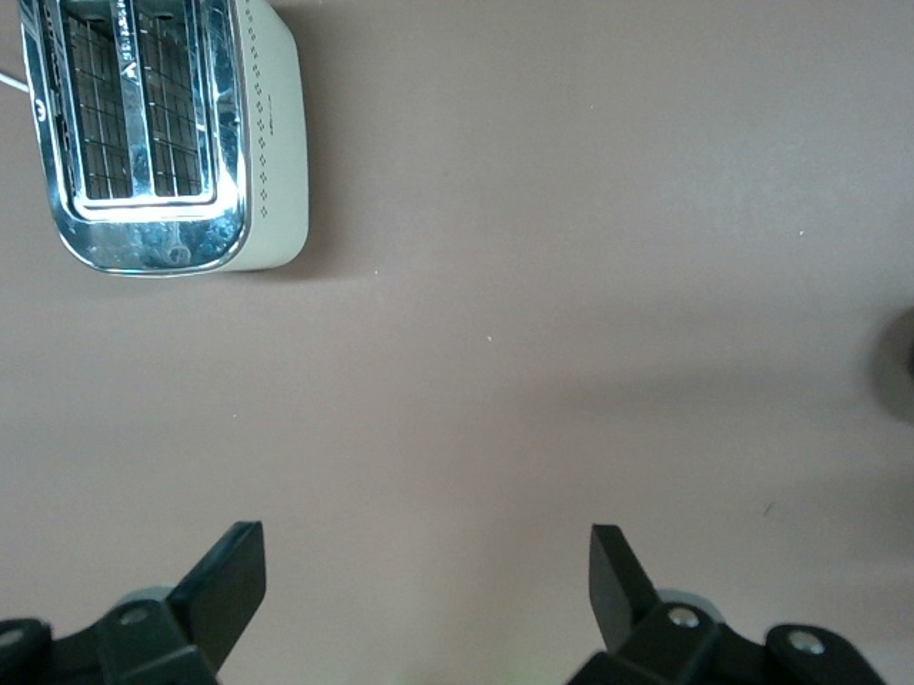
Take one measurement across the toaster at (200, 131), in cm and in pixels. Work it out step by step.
Actual size ~ 20.7 cm
Endpoints: (38, 142), (305, 125)
Apparent size = sqrt((305 - 38)**2 + (142 - 125)**2) = 268 px
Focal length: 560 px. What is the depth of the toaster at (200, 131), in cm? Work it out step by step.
Distance from the camera = focal length * actual size / apparent size = 560 * 20.7 / 268 = 43.3 cm
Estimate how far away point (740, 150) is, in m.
0.558
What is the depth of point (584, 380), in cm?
59.9
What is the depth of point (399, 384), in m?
0.603
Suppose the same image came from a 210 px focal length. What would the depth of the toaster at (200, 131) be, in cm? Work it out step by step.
Distance from the camera = focal length * actual size / apparent size = 210 * 20.7 / 268 = 16.2 cm
